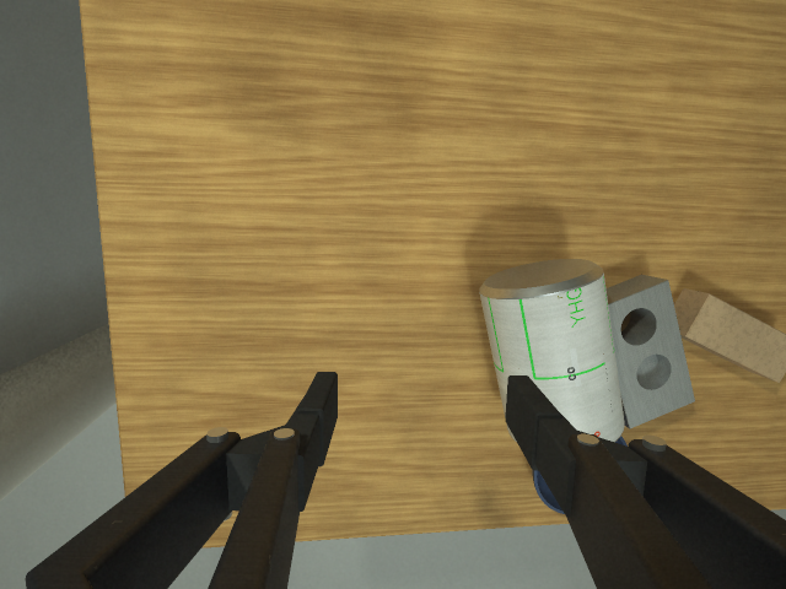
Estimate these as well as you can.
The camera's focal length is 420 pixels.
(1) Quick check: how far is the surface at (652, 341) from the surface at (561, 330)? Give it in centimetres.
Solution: 10.8
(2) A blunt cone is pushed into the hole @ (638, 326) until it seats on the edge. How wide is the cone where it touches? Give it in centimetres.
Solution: 2.7
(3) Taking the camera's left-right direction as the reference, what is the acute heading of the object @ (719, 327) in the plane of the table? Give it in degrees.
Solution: 25
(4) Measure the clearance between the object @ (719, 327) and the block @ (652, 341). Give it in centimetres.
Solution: 0.5
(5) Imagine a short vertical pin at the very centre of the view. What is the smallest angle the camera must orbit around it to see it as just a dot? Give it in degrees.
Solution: 13
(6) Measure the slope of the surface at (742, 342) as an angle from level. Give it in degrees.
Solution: 0
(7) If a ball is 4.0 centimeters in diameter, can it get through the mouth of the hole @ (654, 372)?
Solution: No.
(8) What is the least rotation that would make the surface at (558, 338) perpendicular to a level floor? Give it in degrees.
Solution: 74
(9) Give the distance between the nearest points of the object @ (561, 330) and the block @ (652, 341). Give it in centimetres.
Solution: 0.7
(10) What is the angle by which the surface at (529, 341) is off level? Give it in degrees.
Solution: 40
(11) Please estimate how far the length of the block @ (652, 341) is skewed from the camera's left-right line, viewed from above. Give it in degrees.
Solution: 70
